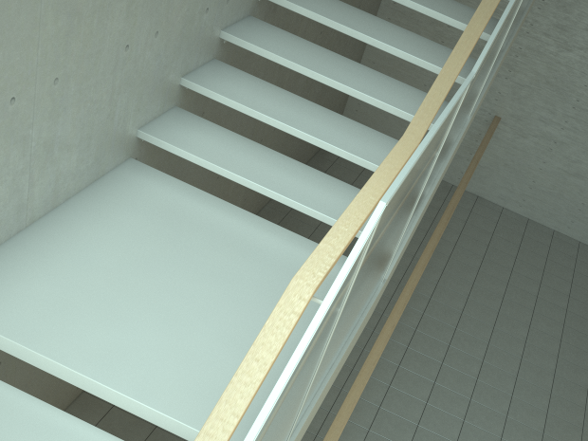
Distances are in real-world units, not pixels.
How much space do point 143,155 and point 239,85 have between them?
0.73m

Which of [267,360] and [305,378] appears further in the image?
[305,378]

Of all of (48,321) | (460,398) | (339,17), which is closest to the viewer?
(48,321)

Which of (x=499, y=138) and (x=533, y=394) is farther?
(x=499, y=138)

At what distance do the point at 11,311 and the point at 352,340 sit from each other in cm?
150

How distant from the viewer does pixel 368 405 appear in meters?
6.11

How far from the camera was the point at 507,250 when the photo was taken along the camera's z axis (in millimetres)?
9258

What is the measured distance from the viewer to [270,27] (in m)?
5.81

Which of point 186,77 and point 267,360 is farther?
point 186,77

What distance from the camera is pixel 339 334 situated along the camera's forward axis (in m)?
3.09

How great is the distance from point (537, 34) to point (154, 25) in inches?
239

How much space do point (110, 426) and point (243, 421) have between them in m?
2.26

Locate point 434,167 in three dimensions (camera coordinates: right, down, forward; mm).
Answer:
(672, -228, 4234)

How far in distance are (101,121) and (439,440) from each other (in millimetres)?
3365

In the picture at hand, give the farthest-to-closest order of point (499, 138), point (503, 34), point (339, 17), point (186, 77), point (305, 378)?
point (499, 138), point (339, 17), point (186, 77), point (503, 34), point (305, 378)

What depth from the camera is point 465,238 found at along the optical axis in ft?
30.2

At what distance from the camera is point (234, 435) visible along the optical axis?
302 centimetres

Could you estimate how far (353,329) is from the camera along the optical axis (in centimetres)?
377

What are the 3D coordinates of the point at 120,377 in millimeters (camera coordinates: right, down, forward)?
(-674, 580, 3126)

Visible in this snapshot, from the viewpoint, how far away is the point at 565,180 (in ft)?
32.6

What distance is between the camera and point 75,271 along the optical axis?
12.0 feet

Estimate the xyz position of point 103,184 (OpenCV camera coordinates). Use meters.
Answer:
(-0.98, -0.18, 4.41)

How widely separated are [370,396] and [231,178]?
2.37 meters
